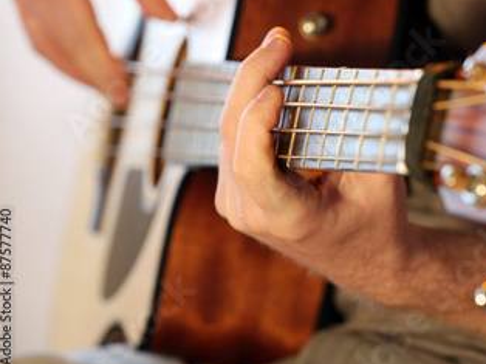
The acoustic guitar at (164, 195) and the guitar neck at (307, 118) are 0.310 m apart.
Comparing how far the guitar neck and the acoustic guitar at (164, 195) are from the camera, the nearer is the guitar neck.
The point at (466, 120) and the point at (294, 295) differ in depth, and the closer of them is the point at (466, 120).
